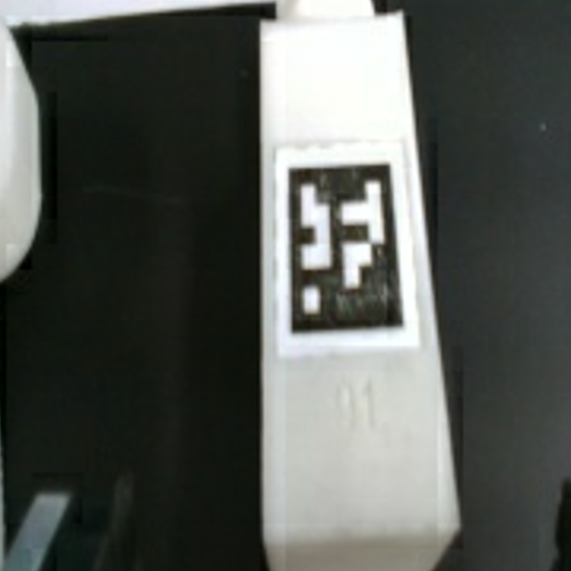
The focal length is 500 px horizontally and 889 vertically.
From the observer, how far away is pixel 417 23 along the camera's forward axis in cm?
14.3

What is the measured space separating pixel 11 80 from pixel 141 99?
3.2 cm

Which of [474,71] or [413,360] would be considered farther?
[474,71]

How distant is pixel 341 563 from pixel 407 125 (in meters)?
0.048

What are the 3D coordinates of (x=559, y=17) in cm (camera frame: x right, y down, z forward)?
(8.0, -4.4, 14.1)

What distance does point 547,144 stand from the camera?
13.0cm

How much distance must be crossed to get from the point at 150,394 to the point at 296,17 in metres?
0.058

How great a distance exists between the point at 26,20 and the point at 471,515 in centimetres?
13.9

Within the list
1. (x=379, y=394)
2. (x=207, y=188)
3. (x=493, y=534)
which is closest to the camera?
(x=379, y=394)

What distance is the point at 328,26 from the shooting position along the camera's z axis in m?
0.105

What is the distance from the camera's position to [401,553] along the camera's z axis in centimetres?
8.3

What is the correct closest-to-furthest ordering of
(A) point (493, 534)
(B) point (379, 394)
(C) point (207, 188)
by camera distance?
(B) point (379, 394) < (A) point (493, 534) < (C) point (207, 188)

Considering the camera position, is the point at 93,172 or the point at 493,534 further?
the point at 93,172

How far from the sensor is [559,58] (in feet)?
0.451

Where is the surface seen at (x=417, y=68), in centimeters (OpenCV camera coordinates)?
(3.7, -3.4, 13.8)

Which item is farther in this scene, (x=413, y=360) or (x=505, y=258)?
(x=505, y=258)

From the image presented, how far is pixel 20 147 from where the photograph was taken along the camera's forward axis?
114mm

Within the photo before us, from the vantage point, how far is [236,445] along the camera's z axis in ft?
0.365

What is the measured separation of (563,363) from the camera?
0.372 ft

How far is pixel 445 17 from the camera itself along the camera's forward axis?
143 millimetres

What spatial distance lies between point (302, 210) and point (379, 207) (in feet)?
0.047

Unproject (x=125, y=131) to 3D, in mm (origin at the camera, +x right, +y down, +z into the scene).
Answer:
(-42, -23, 135)

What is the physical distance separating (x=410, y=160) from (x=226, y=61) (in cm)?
6.5
